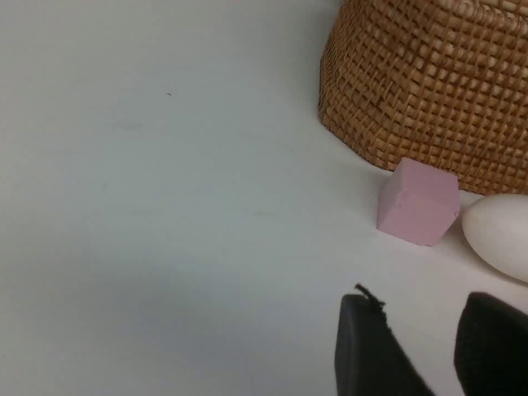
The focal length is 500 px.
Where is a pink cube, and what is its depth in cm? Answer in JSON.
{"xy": [418, 198], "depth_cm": 28.5}
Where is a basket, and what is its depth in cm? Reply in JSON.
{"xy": [448, 73], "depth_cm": 29.2}
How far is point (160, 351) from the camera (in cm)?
22.9
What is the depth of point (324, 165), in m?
0.352
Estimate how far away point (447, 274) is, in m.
0.306
